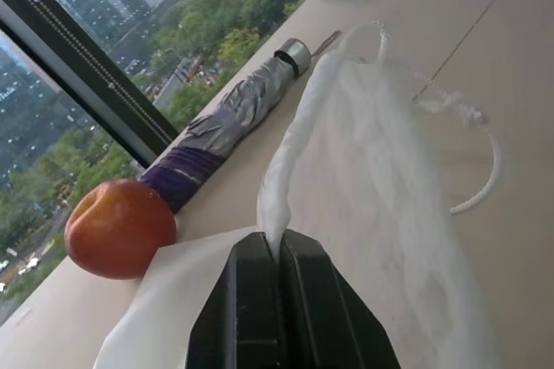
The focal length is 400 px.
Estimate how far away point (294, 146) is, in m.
0.108
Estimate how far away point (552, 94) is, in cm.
16.9
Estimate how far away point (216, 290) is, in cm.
7.2
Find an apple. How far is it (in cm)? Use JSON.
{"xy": [120, 224], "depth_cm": 30.8}
